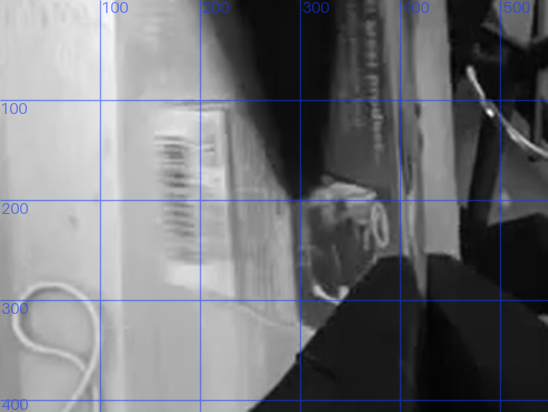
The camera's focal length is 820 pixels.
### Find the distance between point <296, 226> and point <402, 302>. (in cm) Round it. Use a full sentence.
The distance from point <296, 226> to point <402, 302> is 5 cm.

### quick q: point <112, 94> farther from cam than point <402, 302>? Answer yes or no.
yes

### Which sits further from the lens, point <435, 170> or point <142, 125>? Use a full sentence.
Ranking point <142, 125> and point <435, 170> by depth, the farther comes out as point <142, 125>.

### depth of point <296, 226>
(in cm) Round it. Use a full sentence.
Point <296, 226> appears at a camera distance of 14 cm.

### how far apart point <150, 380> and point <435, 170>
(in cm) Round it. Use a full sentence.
Point <150, 380> and point <435, 170> are 22 cm apart.

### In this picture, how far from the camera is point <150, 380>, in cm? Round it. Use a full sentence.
Point <150, 380> appears at a camera distance of 30 cm.

